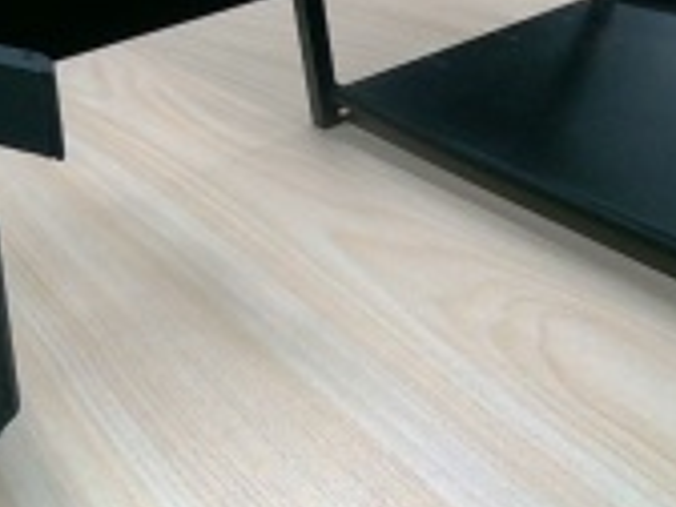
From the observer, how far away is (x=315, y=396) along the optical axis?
253mm

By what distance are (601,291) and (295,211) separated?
122mm

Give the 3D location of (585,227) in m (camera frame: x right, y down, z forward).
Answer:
(0.086, -0.009, 0.304)

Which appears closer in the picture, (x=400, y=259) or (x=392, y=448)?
(x=392, y=448)

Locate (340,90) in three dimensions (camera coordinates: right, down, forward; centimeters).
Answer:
(0.1, -7.5, 39.8)

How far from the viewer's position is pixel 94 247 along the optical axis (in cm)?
33.7

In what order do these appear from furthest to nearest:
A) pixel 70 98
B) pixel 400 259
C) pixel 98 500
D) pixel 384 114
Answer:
pixel 70 98 > pixel 384 114 > pixel 400 259 > pixel 98 500

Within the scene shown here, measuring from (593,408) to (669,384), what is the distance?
0.02 metres

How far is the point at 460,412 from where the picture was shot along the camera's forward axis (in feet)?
0.79

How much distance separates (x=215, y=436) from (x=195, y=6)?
124.6 centimetres

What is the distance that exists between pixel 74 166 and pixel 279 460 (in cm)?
21.6

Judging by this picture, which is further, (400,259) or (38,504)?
(400,259)

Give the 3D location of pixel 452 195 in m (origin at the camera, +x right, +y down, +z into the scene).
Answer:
(0.045, -0.023, 0.341)

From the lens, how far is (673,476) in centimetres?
21.5

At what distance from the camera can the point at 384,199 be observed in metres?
0.34

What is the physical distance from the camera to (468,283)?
29.1 cm

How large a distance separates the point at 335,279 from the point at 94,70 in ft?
0.88

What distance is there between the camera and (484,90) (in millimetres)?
392

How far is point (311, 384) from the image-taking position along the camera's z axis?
258 mm

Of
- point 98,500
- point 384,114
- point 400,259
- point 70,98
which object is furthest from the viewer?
point 70,98

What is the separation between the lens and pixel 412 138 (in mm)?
368

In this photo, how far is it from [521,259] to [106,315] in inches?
5.58
